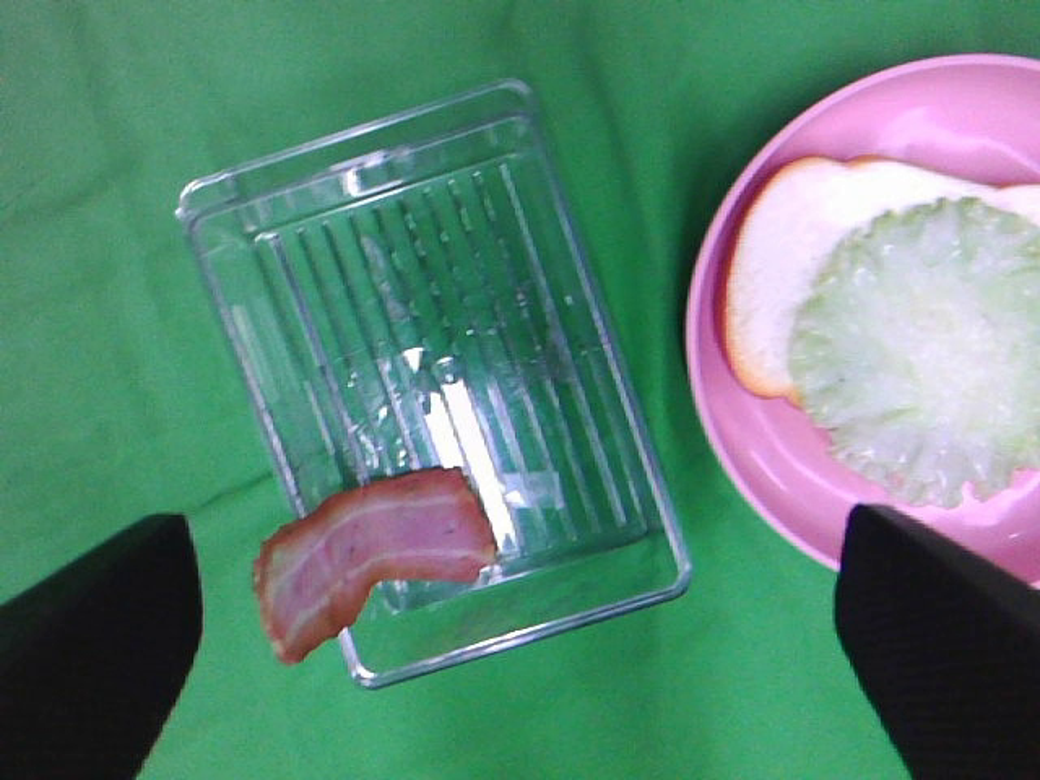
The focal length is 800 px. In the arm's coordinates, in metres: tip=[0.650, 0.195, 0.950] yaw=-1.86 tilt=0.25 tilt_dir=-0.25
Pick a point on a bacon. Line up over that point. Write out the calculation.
Bacon: pixel (410, 527)
Where the gripper would land: (511, 370)
Offset right in the picture ≈ -0.040 m
Offset up in the picture ≈ -0.067 m
Picture right, in the arm's axes = (cos(yaw), sin(yaw)) = (cos(-1.86), sin(-1.86)) = (-0.285, -0.958)
Picture up, in the arm's axes = (-sin(yaw), cos(yaw)) = (0.958, -0.285)
Move = offset right * picture right + offset up * picture up = -0.040 * (-0.285, -0.958) + (-0.067) * (0.958, -0.285) = (-0.053, 0.057) m
Goal = tip + move = (0.650, 0.195) + (-0.053, 0.057) = (0.597, 0.252) m
Distance to move = sqrt((-0.053)^2 + 0.057^2) = 0.078 m
Lined up before the move (within 0.02 m)? 0.078 >= 0.02, so no
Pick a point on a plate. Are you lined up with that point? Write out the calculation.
Plate: pixel (959, 114)
Where the gripper would land: (511, 370)
Offset right in the picture ≈ 0.170 m
Offset up in the picture ≈ 0.105 m
Picture right, in the arm's axes = (cos(yaw), sin(yaw)) = (cos(-1.86), sin(-1.86)) = (-0.285, -0.958)
Picture up, in the arm's axes = (-sin(yaw), cos(yaw)) = (0.958, -0.285)
Move = offset right * picture right + offset up * picture up = 0.170 * (-0.285, -0.958) + 0.105 * (0.958, -0.285) = (0.052, -0.193) m
Goal = tip + move = (0.650, 0.195) + (0.052, -0.193) = (0.702, 0.002) m
Distance to move = sqrt(0.052^2 + (-0.193)^2) = 0.200 m
Lined up (within 0.02 m)? 0.200 >= 0.02, so no
